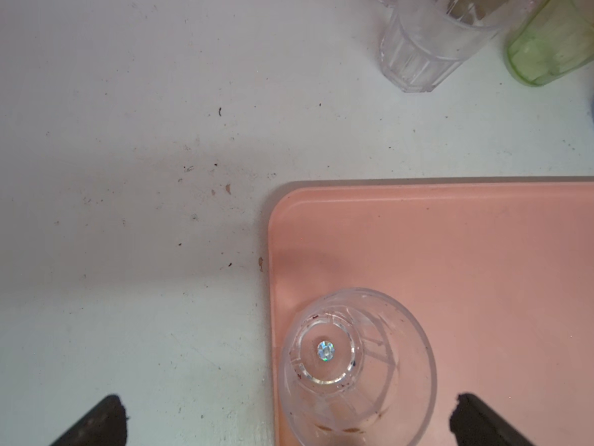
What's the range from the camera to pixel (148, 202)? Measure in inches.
10.5 in
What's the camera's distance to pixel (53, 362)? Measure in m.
0.236 m
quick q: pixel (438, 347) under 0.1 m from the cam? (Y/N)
N
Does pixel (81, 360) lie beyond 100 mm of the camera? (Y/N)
Y
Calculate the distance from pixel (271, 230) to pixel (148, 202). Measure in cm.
10.0 cm
